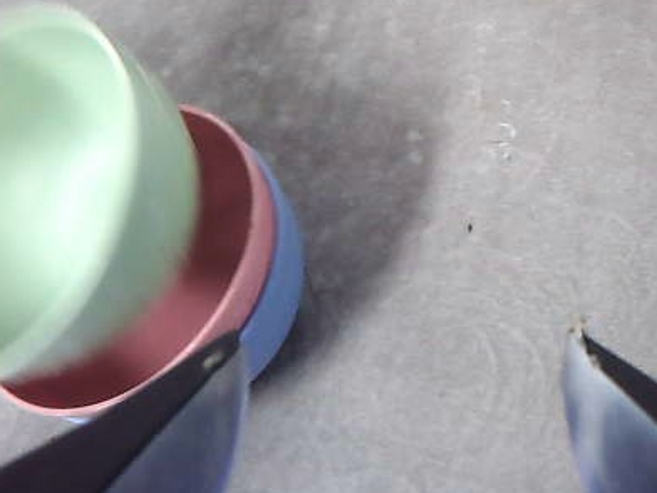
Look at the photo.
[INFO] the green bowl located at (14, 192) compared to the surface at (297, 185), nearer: green bowl located at (14, 192)
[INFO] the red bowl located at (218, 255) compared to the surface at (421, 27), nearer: red bowl located at (218, 255)
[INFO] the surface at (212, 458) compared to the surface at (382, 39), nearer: surface at (212, 458)
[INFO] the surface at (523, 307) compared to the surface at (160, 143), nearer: surface at (160, 143)
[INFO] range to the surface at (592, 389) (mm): 113
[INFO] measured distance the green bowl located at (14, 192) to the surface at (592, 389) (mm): 299
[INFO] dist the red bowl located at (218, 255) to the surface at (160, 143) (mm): 77
